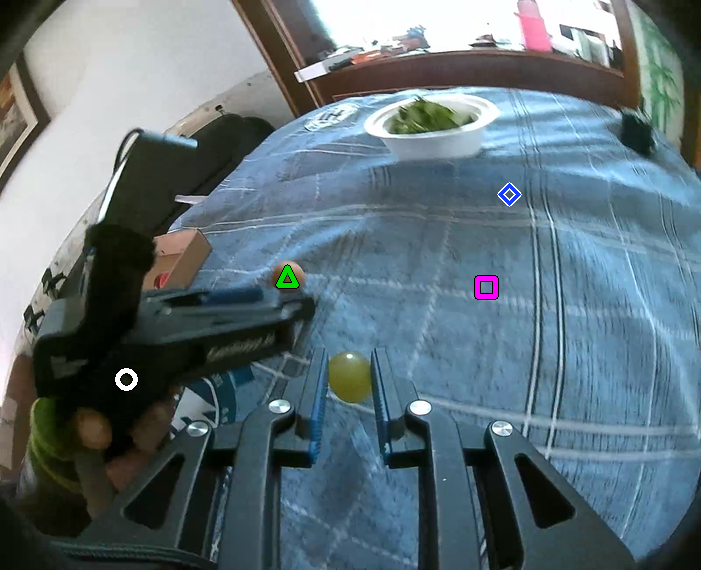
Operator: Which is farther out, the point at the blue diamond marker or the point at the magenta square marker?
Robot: the point at the blue diamond marker
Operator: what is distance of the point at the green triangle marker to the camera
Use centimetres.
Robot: 20.4 centimetres
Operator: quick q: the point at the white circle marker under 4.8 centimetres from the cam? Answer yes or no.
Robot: no
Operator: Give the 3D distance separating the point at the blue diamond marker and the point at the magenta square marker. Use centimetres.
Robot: 10.4 centimetres
